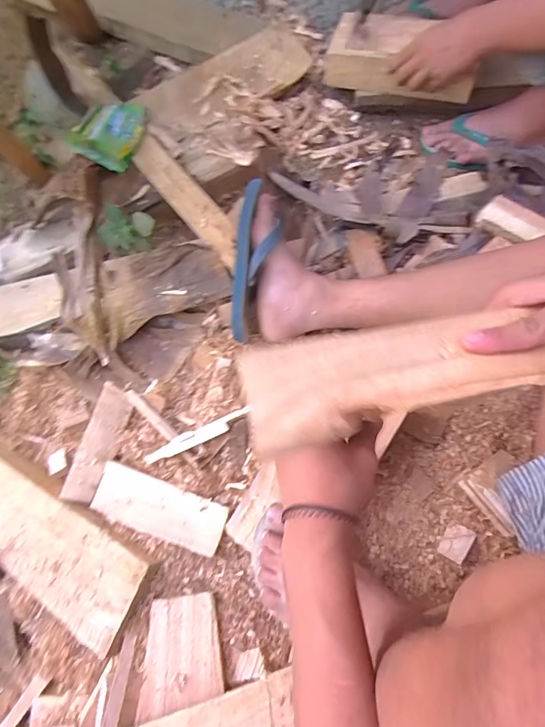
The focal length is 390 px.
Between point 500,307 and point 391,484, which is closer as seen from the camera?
point 500,307

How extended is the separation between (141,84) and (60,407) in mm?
758

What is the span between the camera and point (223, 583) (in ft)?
1.669

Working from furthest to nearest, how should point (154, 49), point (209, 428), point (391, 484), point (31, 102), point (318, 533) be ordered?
1. point (154, 49)
2. point (31, 102)
3. point (209, 428)
4. point (391, 484)
5. point (318, 533)

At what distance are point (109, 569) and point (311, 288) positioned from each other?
45.8 centimetres

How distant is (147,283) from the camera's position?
2.120 ft

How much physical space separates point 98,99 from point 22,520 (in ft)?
2.676

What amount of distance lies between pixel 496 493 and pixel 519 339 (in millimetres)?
263

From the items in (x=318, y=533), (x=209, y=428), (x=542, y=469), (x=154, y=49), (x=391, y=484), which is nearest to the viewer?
(x=318, y=533)

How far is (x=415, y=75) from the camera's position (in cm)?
67.7

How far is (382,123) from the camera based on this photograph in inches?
31.08

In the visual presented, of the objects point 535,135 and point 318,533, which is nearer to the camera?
point 318,533

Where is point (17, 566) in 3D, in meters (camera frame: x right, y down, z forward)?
(-0.373, 0.296, 0.576)

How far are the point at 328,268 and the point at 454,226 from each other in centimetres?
19.9

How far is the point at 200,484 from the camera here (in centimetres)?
54.5

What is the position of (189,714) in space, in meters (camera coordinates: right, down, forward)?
(-0.088, 0.374, 0.420)

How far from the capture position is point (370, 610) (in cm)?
33.3

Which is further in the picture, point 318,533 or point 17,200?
point 17,200

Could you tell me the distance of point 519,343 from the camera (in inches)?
9.97

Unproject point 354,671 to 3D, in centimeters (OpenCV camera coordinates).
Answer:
(4.6, 17.3, 22.3)

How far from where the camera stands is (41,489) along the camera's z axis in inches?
23.79

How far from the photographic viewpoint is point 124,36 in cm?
89.9

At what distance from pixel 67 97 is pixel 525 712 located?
104.3 centimetres
